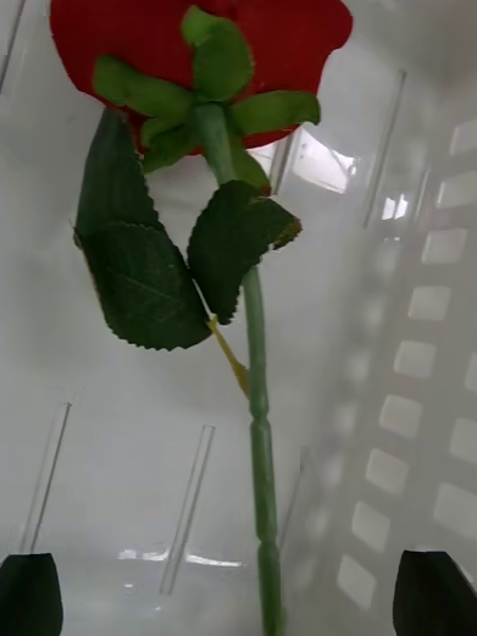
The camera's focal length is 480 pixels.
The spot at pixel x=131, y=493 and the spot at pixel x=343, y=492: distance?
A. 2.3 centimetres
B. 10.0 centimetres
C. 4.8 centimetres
B. 10.0 centimetres
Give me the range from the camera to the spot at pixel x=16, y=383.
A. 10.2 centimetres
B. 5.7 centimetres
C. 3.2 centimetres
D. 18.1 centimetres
D. 18.1 centimetres
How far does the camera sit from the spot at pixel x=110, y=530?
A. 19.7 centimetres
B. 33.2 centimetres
A. 19.7 centimetres
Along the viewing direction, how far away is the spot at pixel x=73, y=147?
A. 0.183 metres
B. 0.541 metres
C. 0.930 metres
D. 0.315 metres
A. 0.183 metres
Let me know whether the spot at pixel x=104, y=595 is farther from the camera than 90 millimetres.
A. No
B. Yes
B. Yes
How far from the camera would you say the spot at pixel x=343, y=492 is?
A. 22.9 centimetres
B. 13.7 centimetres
A. 22.9 centimetres
